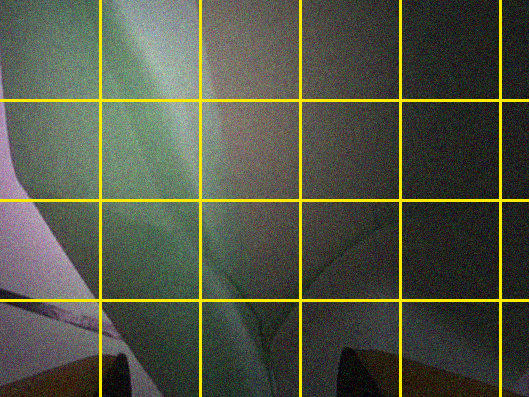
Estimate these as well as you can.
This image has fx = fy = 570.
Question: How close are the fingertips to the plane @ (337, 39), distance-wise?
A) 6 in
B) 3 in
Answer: B) 3 in

